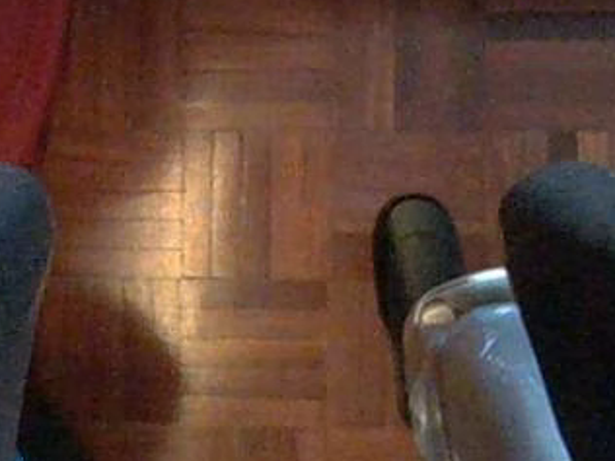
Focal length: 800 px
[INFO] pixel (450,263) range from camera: 0.631 m
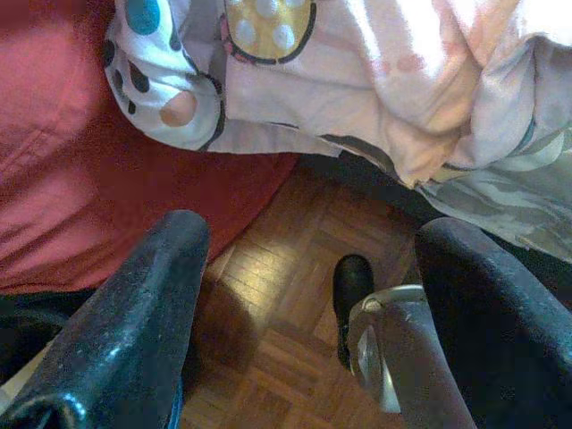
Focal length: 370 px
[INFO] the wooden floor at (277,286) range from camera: 0.653 m
